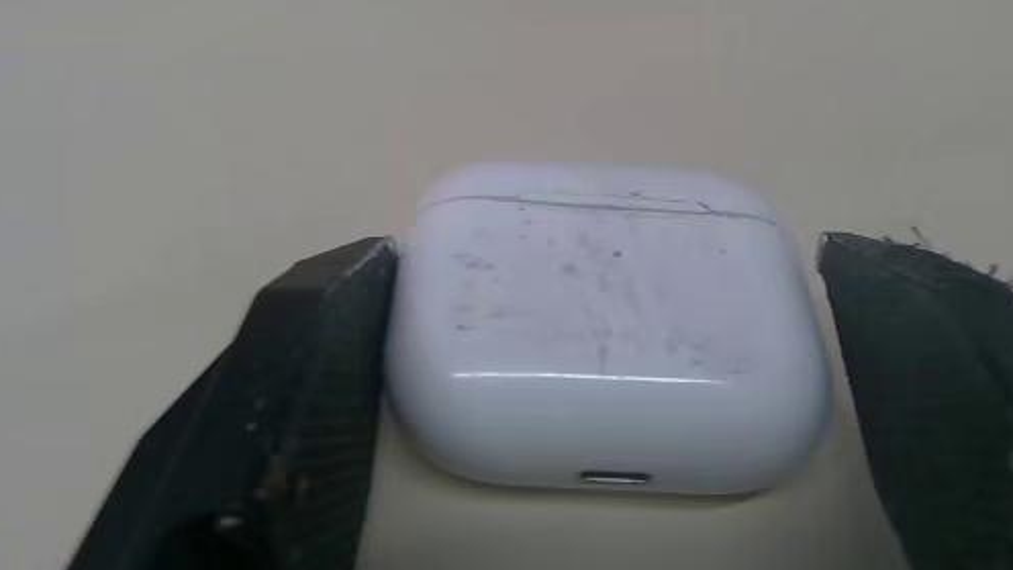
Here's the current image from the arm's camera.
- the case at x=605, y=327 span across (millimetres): 49
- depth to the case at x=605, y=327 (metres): 0.089
